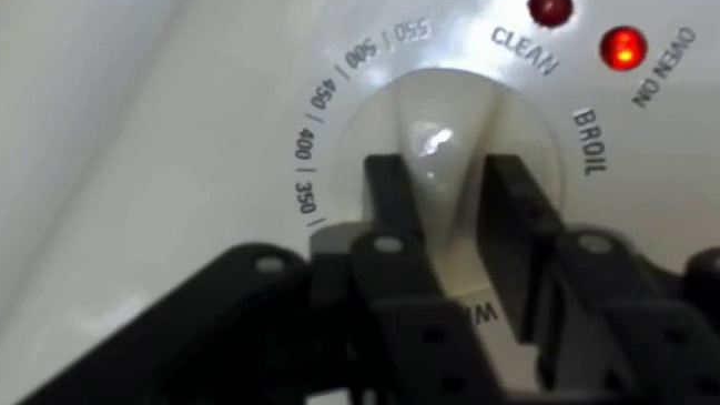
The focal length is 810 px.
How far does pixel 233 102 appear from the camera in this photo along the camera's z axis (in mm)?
199

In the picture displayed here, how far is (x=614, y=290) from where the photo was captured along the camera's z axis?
0.12 meters

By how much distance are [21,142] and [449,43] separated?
19.5 centimetres

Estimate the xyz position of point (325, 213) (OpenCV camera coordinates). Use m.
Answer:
(-0.008, 0.003, 0.196)

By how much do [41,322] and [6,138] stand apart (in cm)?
11.9

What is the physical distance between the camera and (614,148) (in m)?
0.18

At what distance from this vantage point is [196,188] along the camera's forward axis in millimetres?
203

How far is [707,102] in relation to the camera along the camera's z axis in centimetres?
17.6

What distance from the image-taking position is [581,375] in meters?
0.13

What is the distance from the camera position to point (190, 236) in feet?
0.67

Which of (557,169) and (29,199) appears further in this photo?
(29,199)

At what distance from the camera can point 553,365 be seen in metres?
0.14

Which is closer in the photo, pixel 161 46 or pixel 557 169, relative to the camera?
pixel 557 169

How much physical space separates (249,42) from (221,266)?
0.296 ft

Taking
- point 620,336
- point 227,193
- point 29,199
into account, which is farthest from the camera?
point 29,199

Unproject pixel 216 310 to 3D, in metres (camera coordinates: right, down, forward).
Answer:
(-0.020, 0.015, 0.112)

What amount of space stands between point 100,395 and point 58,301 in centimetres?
13.1

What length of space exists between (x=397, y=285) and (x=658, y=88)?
0.09 m

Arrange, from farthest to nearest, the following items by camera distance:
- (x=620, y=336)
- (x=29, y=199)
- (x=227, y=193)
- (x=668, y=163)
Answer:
(x=29, y=199) > (x=227, y=193) > (x=668, y=163) > (x=620, y=336)

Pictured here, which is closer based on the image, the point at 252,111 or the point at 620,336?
the point at 620,336

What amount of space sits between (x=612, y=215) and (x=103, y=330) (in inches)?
5.12

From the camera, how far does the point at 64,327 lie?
0.709ft

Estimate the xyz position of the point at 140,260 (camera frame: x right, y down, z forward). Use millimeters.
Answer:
(-57, 15, 209)
